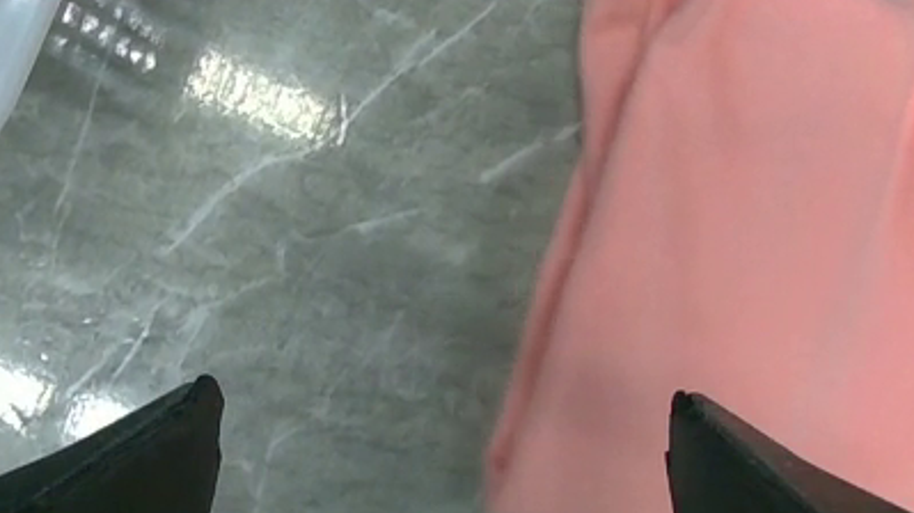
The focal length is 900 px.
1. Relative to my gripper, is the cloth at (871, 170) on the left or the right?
Compared with the jaws, the cloth at (871, 170) is off to the right.
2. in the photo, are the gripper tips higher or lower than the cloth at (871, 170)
The gripper tips are lower in the photo.
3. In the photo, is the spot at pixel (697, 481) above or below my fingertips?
In the photo, the spot at pixel (697, 481) is below the fingertips.
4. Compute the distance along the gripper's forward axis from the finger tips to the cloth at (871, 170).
Along where the gripper points, the separation between its tips and the cloth at (871, 170) is 14.5 centimetres.
